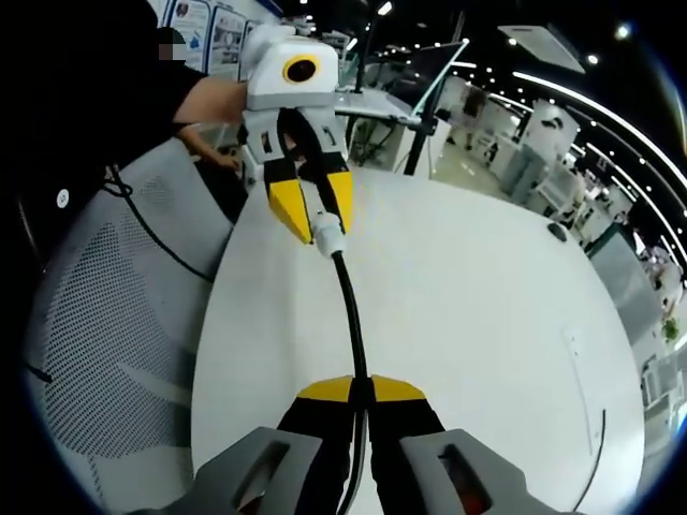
pixel (238, 417) depth from viewpoint: 15.4 cm
straight-line distance pixel (407, 366) to pixel (436, 145): 187.1 cm
pixel (474, 425) depth: 17.8 cm
pixel (532, 348) depth (from camera): 25.5 cm
distance camera to pixel (530, 274): 37.8 cm
Euclidean pixel (238, 417)–pixel (532, 348): 40.0 cm
